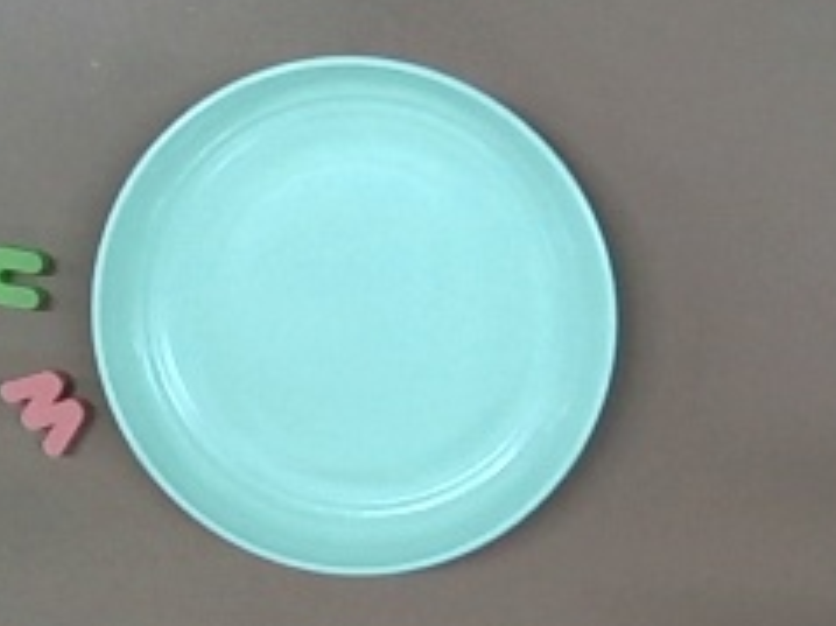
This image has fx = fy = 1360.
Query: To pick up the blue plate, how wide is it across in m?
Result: 0.197
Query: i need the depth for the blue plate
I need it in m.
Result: 0.528
